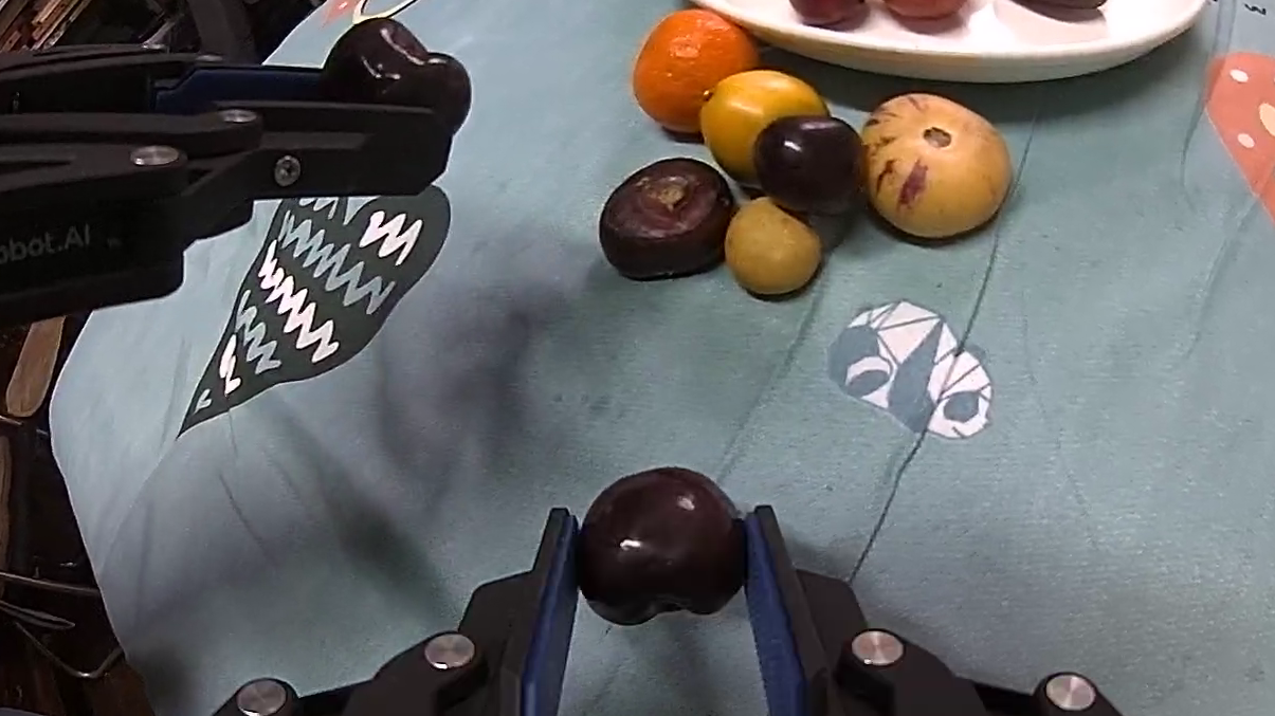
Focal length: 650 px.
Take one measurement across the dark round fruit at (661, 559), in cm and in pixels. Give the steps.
True span ≈ 2.6 cm
Edges: (649, 471), (669, 610)
Span in the image = √((669 − 649)² + (610 − 471)²) = 140 px
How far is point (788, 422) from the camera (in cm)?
16.9
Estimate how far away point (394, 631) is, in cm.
17.0
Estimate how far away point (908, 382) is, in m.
0.164
